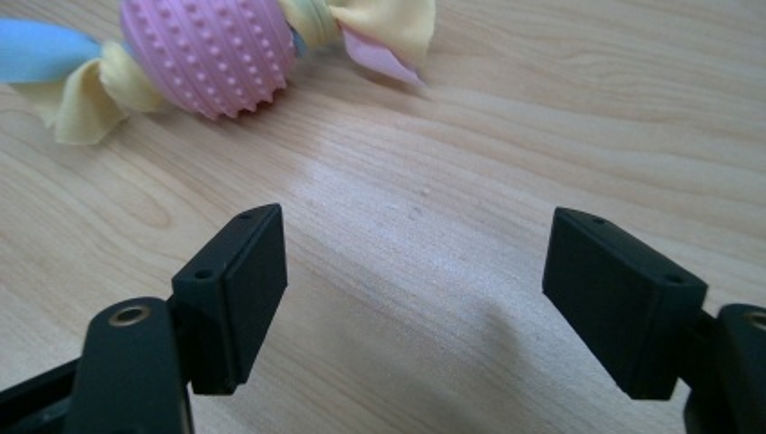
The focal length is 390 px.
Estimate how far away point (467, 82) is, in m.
0.168
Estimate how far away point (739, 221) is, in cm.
13.2
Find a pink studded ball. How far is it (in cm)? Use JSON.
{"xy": [212, 47], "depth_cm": 12.3}
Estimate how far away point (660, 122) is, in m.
0.154
